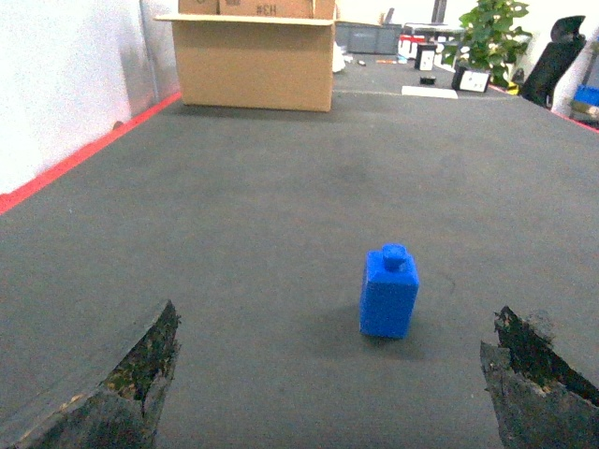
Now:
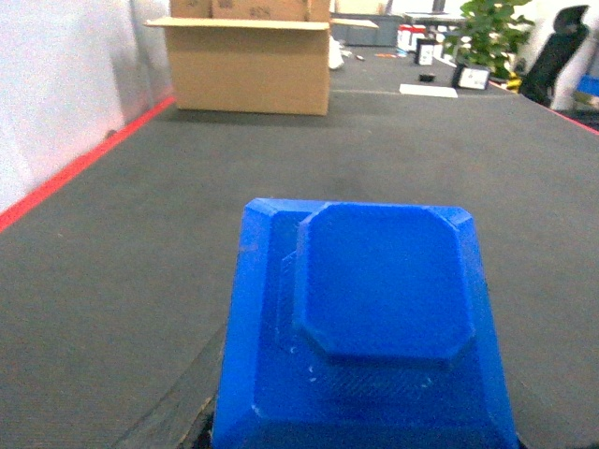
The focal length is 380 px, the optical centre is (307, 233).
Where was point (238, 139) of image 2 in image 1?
[243, 131]
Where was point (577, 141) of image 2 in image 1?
[576, 137]
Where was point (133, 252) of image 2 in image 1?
[142, 226]
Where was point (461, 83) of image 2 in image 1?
[462, 86]
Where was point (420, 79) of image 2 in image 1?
[422, 81]
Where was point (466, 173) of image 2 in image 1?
[468, 163]
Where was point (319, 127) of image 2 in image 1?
[323, 122]
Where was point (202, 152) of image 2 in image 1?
[208, 141]
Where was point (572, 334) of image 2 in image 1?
[575, 301]
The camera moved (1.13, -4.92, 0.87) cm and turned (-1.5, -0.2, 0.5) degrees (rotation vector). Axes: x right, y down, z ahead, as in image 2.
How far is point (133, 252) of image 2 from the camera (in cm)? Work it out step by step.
In image 1: (142, 226)
Lens distortion: small
Without the rotation = (142, 226) rotated by (1.5, 0.2, -0.5) degrees = (143, 217)
Disparity in y = 217 - 252 = -35 px
Pixels from centre = 217 - 233 = -16 px
Depth = (focal length × move down - pixels from centre × move ahead) / disparity = (380 × (-4.92) - (-16) × 0.87) / (-35) = (-1869.6 - (-13.92)) / (-35) = -1855.68 / (-35) = 53.0 cm
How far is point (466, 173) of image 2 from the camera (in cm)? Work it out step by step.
In image 1: (468, 163)
Lens distortion: small
Without the rotation = (468, 163) rotated by (1.5, 0.2, -0.5) degrees = (470, 151)
Disparity in y = 151 - 173 = -22 px
Pixels from centre = 151 - 233 = -82 px
Depth = (focal length × move down - pixels from centre × move ahead) / disparity = (380 × (-4.92) - (-82) × 0.87) / (-22) = (-1869.6 - (-71.34)) / (-22) = -1798.26 / (-22) = 81.7 cm
